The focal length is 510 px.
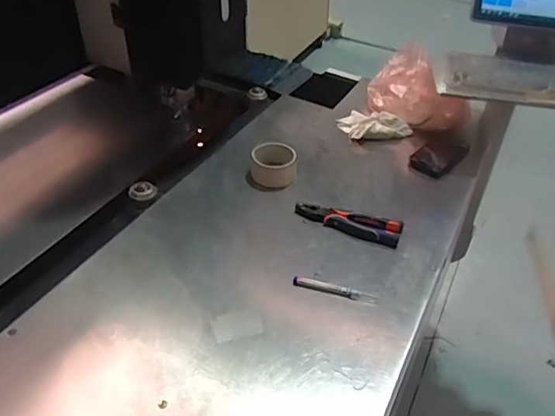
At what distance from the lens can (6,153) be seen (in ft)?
3.644

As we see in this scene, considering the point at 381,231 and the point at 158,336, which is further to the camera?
the point at 381,231

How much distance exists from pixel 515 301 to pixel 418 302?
3.714 ft

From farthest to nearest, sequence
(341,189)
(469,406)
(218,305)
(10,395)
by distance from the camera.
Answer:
(469,406) → (341,189) → (218,305) → (10,395)

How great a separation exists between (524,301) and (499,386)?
348 millimetres

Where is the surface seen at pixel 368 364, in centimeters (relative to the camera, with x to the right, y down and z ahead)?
(12.6, 21.6, 68.5)

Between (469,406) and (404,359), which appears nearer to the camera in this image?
(404,359)

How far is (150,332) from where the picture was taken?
729 mm

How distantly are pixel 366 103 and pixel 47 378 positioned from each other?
0.847 meters

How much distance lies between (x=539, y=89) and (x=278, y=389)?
2.344 ft

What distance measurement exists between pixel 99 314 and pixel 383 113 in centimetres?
69.1

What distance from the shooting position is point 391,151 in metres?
1.104

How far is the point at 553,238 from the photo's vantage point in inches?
72.54

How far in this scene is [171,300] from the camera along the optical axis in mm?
765

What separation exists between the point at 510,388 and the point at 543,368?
134 millimetres

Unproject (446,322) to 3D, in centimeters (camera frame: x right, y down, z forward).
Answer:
(58.4, 39.9, 168.5)

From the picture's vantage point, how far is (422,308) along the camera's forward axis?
748 millimetres

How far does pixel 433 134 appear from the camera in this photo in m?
1.094

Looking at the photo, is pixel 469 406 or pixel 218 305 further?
pixel 469 406

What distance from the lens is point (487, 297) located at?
1712 mm

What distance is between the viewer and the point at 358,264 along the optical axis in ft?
2.700

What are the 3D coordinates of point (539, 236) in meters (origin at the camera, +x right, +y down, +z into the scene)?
(1.019, 0.110, 1.853)

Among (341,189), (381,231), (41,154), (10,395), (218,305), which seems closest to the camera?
(10,395)
